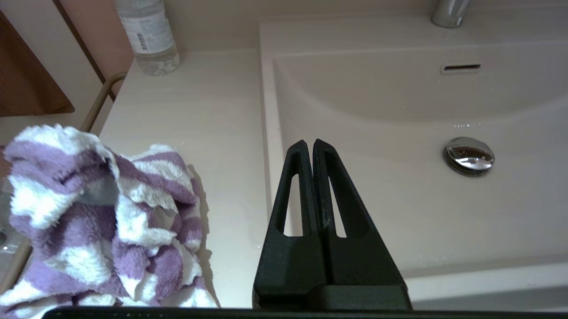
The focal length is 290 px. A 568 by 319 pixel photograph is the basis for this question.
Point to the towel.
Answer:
[97,213]

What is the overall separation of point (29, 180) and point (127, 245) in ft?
0.228

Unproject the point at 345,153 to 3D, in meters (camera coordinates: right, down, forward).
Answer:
(0.090, -0.016, 0.428)

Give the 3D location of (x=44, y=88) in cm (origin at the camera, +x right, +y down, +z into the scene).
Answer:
(-48.2, -15.2, 56.8)

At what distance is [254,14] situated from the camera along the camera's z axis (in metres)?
0.498

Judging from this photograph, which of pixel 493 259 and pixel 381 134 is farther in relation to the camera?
pixel 381 134

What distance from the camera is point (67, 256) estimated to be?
0.179 meters

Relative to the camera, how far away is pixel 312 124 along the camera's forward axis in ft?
1.485

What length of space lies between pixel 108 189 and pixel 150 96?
1.013 ft

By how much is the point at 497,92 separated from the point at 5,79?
2.821ft

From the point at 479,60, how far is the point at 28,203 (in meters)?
0.551

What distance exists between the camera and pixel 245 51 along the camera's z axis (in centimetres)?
54.9

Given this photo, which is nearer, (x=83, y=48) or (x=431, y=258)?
(x=431, y=258)

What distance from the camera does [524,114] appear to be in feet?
1.531

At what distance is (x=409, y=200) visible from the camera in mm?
377

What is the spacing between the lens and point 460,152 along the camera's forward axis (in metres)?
0.422

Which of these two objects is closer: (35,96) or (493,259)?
(493,259)

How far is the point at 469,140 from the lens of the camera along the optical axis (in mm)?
434
